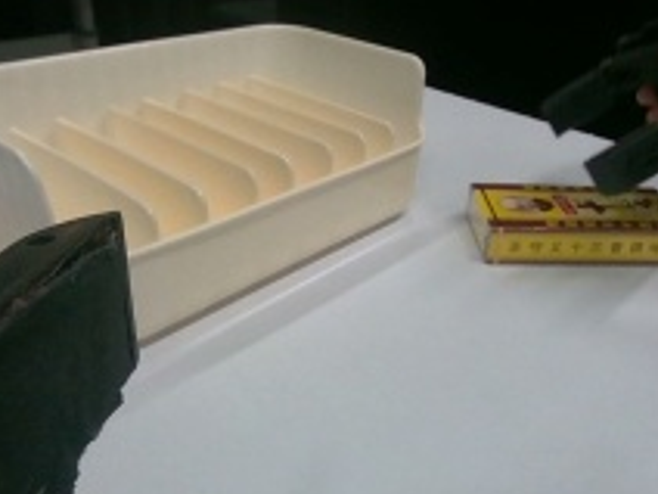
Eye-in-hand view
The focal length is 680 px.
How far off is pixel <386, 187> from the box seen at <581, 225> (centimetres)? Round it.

Close to 11 cm.

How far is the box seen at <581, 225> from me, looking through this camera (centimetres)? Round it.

36 cm from the camera.

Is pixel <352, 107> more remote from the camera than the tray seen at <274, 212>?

Yes.

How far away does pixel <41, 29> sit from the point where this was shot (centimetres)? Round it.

That's 189 cm.

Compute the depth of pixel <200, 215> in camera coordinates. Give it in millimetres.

The depth is 299 mm.

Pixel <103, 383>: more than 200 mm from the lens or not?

No.

